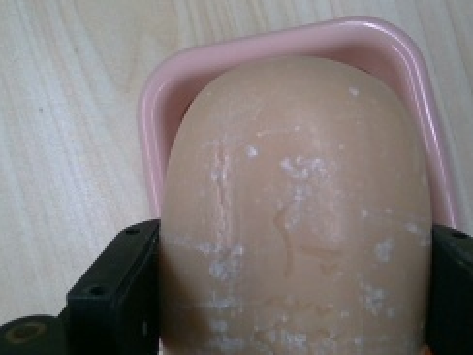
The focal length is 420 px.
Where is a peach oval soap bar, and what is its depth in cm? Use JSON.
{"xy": [295, 231], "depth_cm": 6.9}
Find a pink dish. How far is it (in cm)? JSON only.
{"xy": [361, 41], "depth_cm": 12.2}
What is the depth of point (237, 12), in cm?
15.6
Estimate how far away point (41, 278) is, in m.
0.15
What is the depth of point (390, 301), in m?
0.07
